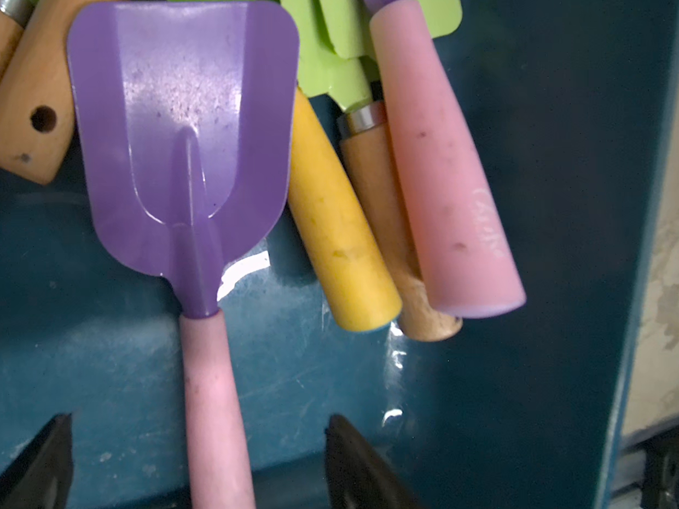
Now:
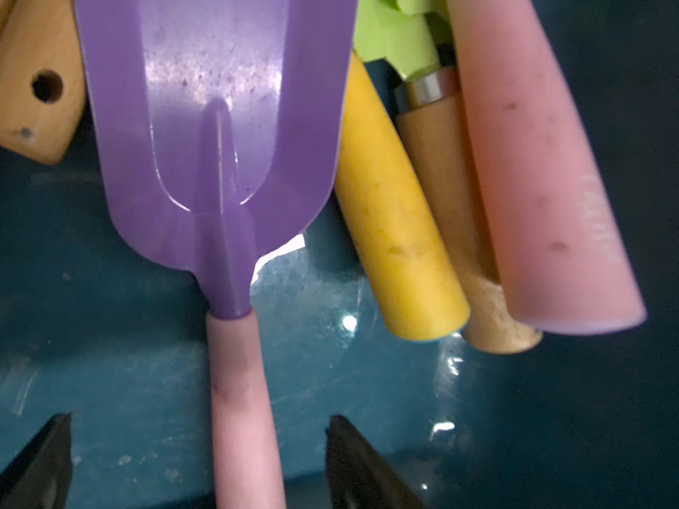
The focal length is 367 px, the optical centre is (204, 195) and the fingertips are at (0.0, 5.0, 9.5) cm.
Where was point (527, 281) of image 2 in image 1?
[438, 275]
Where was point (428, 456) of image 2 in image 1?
[381, 443]
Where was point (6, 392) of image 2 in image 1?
out of view
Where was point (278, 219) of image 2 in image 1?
[240, 229]
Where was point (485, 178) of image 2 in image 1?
[406, 192]
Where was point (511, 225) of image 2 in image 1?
[426, 230]
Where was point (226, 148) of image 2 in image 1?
[195, 169]
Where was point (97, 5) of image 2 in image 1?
[85, 53]
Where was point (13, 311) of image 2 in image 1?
[4, 317]
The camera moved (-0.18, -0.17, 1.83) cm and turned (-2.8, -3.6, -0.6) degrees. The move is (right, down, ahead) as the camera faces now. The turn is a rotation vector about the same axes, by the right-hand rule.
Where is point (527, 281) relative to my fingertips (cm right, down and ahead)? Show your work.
Same point in image 1: (438, 275)
Lens distortion: small
Corrected for the turn = (438, 275) rotated by (2.8, 3.6, 0.6) degrees = (468, 262)
Disparity in x = 468 − 527 = -59 px
Pixels from centre = 468 − 204 = 264 px
Depth = (focal length × move right − pixels from centre × move ahead) / disparity = (367 × (-0.18) − 264 × 1.83) / (-59) = (-66.06 − 483.12) / (-59) = -549.18 / (-59) = 9.3 cm
Right of the camera ≈ 8.2 cm
Down from the camera ≈ 2.0 cm
From the fingertips = (right, down, depth) − fingertips = (8.2, 2.0, 9.3) − (0.0, 5.0, 9.5) = (8.2, -3.0, -0.2) cm
Would closing now pinch that exact spot? no
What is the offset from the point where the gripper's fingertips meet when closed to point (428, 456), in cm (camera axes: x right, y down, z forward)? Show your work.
Same point in image 1: (381, 443)
Lens distortion: small
Corrected for the turn = (381, 443) rotated by (2.8, 3.6, 0.6) degrees = (402, 427)
Disparity in y = 427 − 456 = -29 px
Pixels from centre = 427 − 195 = 232 px
Depth = (focal length × move down − pixels from centre × move ahead) / disparity = (367 × (-0.17) − 232 × 1.83) / (-29) = (-62.39 − 424.56) / (-29) = -486.95 / (-29) = 16.8 cm
Right of the camera ≈ 10.3 cm
Down from the camera ≈ 11.2 cm
From the fingertips = (right, down, depth) − fingertips = (10.3, 11.2, 16.8) − (0.0, 5.0, 9.5) = (10.3, 6.2, 7.3) cm
Would closing now pinch that exact spot? no
